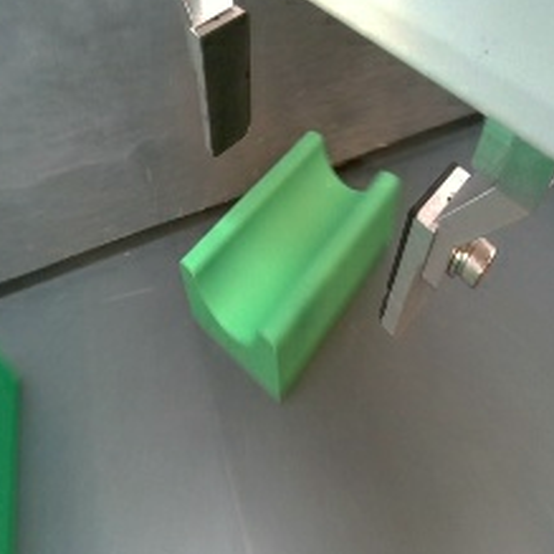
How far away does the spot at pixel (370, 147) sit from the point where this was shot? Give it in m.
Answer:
about 0.263 metres
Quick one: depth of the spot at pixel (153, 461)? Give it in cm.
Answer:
about 17.2 centimetres
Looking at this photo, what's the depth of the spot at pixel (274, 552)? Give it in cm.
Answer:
about 15.1 centimetres
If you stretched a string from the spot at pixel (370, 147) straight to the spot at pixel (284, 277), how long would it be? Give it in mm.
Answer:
about 107 millimetres
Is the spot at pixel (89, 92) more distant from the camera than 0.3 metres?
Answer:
no
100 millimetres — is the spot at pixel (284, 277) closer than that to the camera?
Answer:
no
